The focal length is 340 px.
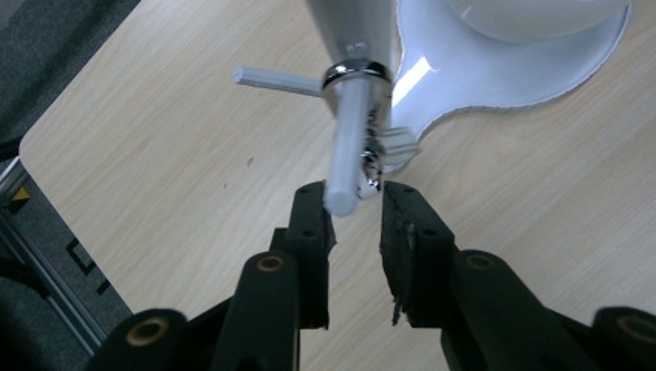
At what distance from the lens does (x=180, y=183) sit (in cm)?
32.2

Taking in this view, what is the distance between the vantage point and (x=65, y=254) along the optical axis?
3.611 ft

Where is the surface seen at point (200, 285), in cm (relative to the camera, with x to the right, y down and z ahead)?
(-12.0, 9.3, 31.4)

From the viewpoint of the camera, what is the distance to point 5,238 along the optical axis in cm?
111.3

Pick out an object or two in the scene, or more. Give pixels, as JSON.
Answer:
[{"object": "peg", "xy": [342, 146]}, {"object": "metal ring", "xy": [358, 70]}]

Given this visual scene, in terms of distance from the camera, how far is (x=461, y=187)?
10.84 inches

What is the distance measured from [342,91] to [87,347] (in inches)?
52.69

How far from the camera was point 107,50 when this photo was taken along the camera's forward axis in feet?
1.13

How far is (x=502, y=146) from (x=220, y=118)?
249 millimetres

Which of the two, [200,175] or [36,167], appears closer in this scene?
[200,175]

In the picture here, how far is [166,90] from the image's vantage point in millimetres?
329

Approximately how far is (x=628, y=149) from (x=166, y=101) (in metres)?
0.40

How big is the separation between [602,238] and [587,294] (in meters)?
0.04

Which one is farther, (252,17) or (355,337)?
(252,17)

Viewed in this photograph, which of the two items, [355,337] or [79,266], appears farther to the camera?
[79,266]

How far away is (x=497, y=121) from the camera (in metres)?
0.27

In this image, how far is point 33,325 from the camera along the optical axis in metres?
1.13

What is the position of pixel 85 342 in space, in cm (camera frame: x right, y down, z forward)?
(-76.3, 49.4, 104.9)
